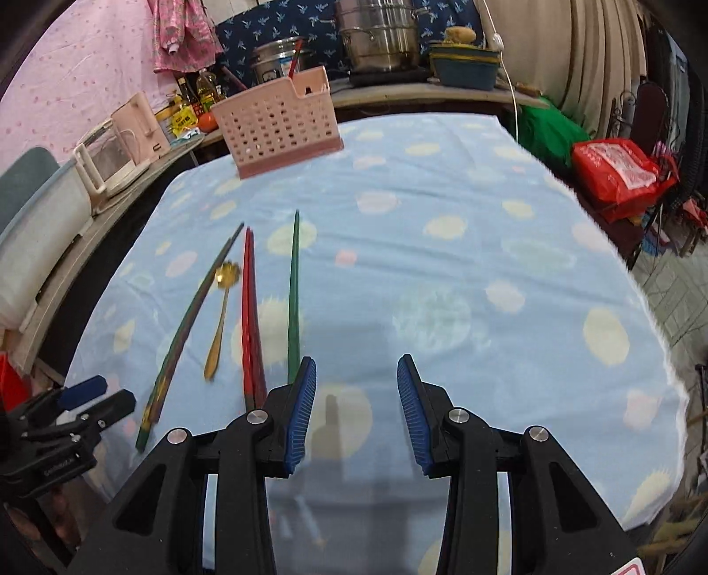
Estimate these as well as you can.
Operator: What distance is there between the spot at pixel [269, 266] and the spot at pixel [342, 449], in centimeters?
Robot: 16.9 cm
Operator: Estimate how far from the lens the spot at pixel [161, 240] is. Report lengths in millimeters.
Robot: 344 mm
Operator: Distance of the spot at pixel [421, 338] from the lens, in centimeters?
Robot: 16.8 cm
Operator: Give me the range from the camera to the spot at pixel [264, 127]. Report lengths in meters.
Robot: 0.349 m
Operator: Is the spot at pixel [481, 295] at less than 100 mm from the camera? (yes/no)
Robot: No
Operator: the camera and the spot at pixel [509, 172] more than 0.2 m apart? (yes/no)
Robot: Yes
